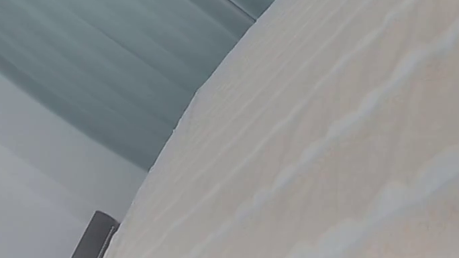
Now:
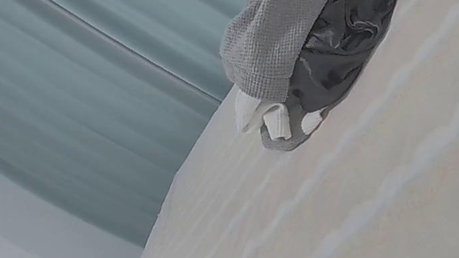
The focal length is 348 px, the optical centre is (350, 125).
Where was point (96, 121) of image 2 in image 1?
[116, 29]
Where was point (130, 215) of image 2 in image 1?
[137, 135]
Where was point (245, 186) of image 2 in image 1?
[354, 26]
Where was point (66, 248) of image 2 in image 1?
[68, 163]
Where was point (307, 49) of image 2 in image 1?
out of view
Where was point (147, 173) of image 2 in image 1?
[162, 92]
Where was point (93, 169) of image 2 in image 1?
[106, 82]
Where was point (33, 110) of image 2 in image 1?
[50, 13]
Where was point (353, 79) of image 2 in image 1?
out of view
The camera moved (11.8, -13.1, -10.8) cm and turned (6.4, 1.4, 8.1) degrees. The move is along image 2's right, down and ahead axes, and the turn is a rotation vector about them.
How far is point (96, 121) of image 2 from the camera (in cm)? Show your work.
In image 1: (116, 29)
Lens distortion: too large to triangulate
Depth by eye ~ 176.3 cm
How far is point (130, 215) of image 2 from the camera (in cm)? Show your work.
In image 1: (137, 135)
Lens distortion: too large to triangulate
Depth by eye ~ 221.6 cm
